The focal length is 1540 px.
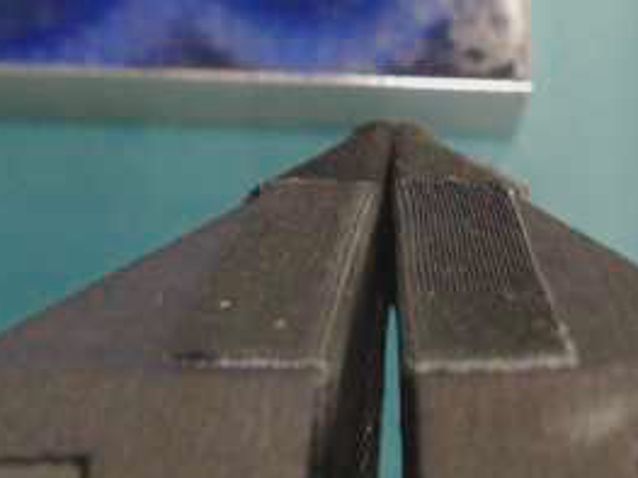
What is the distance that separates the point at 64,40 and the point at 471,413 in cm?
22.6

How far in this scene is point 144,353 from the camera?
3.70 inches

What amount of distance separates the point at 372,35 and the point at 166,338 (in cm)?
21.0

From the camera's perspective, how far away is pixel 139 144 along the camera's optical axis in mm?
313

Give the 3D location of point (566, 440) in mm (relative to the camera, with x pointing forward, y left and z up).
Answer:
(86, -14, -11)

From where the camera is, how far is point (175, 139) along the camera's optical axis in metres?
0.314

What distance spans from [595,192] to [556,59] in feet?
0.100

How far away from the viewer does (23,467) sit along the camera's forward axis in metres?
0.086

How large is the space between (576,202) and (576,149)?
0.012 meters

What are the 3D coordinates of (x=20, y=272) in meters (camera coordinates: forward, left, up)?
(0.304, 0.057, -0.006)

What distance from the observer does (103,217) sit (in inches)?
12.13

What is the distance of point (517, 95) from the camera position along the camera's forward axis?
29.7 cm

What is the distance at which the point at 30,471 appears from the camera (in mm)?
85

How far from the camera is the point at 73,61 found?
0.980ft

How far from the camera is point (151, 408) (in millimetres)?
88

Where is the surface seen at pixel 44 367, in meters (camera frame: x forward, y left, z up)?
(0.092, 0.016, -0.007)

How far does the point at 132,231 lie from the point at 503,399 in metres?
0.224
